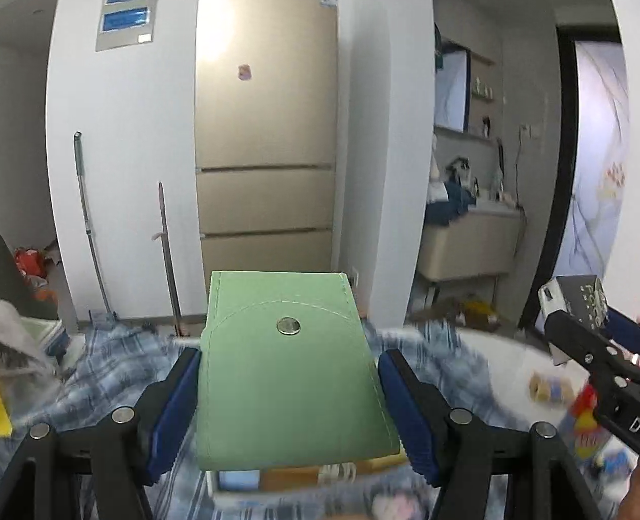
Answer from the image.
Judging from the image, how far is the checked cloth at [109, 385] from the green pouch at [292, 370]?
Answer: About 39.9 cm, straight-line.
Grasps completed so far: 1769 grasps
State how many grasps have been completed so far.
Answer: So far, 1769 grasps have been completed.
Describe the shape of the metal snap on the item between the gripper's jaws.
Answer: The metal snap is round.
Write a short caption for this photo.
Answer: A gripper holds a green case with a snap button above a table covered in checked cloth.
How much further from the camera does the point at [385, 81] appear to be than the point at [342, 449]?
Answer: It's 111.7 cm farther away.
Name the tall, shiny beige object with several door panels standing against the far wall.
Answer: A refrigerator
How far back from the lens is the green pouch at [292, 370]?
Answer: 10.8 cm or so.
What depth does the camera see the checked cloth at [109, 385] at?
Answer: Looks like 34.6 cm.
